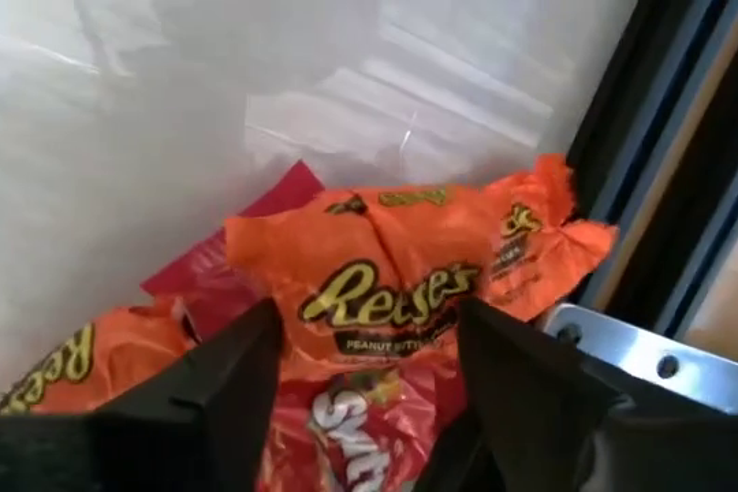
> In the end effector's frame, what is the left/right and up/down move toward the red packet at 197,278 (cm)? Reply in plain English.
The alignment correction needed for the red packet at 197,278 in the gripper's own frame is 4.5 centimetres to the left and 0.9 centimetres up.
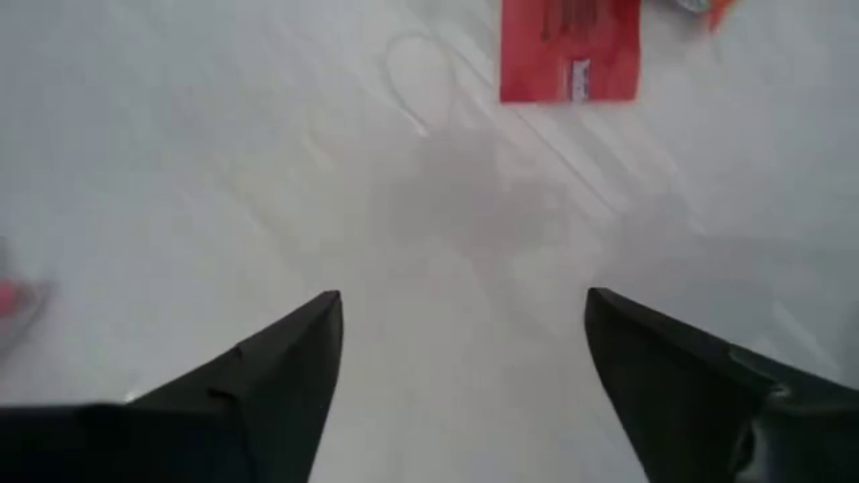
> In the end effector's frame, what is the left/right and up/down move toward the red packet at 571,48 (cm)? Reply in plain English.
The alignment correction needed for the red packet at 571,48 in the gripper's own frame is 5.4 centimetres to the right and 6.9 centimetres up.
